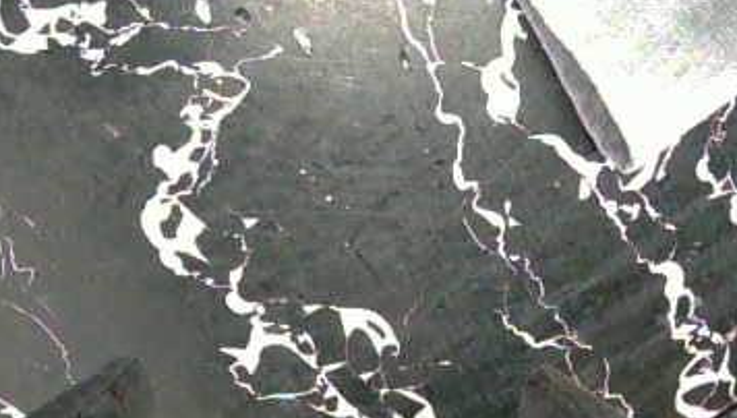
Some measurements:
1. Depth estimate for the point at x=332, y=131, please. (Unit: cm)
About 26 cm.
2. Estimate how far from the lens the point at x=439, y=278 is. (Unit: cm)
About 30 cm.
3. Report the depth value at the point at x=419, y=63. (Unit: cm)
About 26 cm.
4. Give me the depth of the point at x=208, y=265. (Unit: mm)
About 272 mm.
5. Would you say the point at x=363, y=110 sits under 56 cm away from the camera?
Yes.
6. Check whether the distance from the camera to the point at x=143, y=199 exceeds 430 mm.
No.
